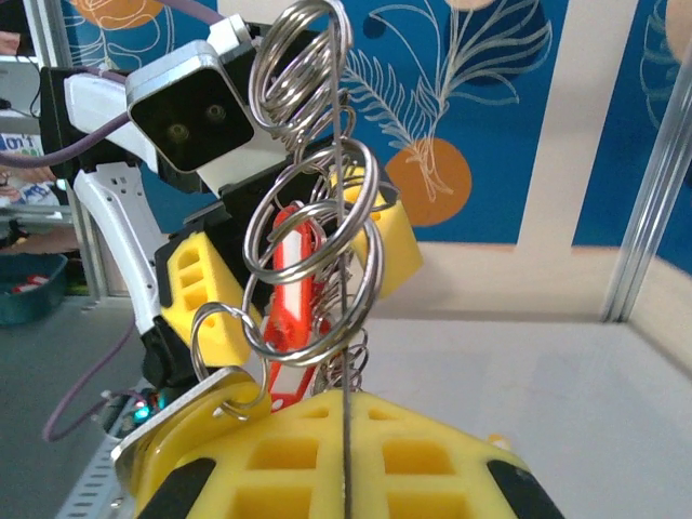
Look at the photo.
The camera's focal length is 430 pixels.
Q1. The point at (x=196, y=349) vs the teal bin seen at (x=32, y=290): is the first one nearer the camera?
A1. yes

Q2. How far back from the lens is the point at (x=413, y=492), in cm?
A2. Roughly 5.9 cm from the viewpoint.

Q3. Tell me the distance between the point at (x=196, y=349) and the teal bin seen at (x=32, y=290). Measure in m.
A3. About 0.693 m, straight-line.

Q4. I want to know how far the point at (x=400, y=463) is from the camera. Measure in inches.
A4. That's 2.9 in.

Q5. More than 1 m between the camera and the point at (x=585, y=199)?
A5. no

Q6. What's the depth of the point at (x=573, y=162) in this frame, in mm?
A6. Around 749 mm.

